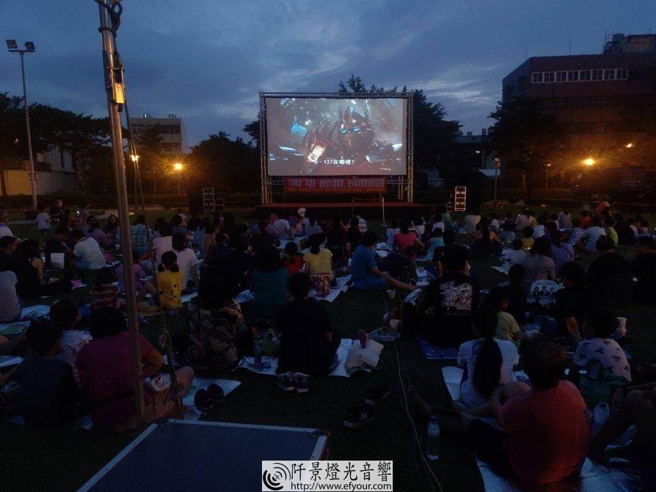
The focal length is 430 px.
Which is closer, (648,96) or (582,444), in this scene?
(582,444)

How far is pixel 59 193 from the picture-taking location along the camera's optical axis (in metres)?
42.6

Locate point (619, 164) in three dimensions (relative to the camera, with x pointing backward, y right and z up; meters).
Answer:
(-32.81, 22.02, 6.18)

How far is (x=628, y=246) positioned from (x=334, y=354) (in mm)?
11455

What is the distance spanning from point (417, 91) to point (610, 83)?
68.0 feet

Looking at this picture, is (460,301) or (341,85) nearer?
(460,301)

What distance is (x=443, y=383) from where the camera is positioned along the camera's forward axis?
4410mm

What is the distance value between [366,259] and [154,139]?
140 feet

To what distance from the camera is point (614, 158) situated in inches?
1337

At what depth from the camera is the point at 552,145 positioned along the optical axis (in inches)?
1486

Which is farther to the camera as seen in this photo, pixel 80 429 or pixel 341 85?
pixel 341 85

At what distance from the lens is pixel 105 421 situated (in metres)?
3.48

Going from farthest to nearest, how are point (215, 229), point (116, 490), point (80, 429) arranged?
point (215, 229), point (80, 429), point (116, 490)

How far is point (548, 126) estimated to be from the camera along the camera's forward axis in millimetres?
37344

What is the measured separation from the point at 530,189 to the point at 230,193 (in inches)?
1035

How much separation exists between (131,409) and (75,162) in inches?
1834

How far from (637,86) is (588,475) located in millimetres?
56413

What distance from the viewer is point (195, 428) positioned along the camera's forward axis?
240 centimetres

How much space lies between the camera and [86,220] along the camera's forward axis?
13641 mm

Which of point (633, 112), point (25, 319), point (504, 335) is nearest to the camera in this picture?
point (504, 335)

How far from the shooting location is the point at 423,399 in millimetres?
4043

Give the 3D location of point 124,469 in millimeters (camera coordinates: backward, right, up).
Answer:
(-2098, -983, -1082)

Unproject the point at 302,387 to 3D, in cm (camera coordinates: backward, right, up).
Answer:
(-418, -24, -136)
